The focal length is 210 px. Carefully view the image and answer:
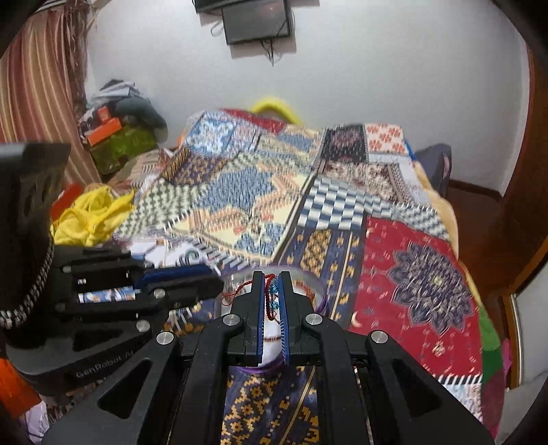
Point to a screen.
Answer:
[257,18]

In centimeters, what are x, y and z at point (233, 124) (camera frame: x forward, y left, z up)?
(56.5, 9.9, 30.1)

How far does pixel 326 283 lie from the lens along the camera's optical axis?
0.200 meters

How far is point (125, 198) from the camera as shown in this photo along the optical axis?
1.896ft

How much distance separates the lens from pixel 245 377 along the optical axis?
14.0 cm

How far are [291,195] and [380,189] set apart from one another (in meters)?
0.229

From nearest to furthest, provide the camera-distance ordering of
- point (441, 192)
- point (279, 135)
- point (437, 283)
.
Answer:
point (437, 283)
point (279, 135)
point (441, 192)

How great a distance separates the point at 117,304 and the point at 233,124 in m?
0.589

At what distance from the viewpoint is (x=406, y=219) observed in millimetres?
267

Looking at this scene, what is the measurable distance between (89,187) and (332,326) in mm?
1226

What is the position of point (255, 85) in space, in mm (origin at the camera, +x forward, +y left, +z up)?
(1127, 74, 899)

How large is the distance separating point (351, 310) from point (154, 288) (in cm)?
16.1

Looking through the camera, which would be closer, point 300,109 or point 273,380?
point 273,380

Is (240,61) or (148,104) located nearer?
(240,61)

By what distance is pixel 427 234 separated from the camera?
23.1 centimetres

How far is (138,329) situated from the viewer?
0.077 meters

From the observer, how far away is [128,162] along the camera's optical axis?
102.4 centimetres

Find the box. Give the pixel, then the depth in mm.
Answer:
[318, 291], 161 mm

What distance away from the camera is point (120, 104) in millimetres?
1089
